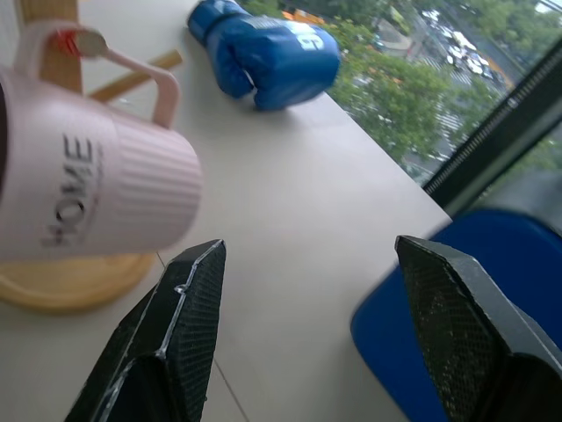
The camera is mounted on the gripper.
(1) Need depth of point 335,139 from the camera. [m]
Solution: Maybe 0.510 metres.
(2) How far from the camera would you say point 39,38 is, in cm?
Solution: Roughly 14.4 centimetres.
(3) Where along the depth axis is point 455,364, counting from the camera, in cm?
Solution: The depth is 6.9 centimetres.
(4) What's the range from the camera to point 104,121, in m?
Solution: Approximately 0.148 metres.
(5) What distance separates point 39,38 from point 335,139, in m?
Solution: ~0.411 metres
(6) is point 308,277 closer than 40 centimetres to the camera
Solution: Yes
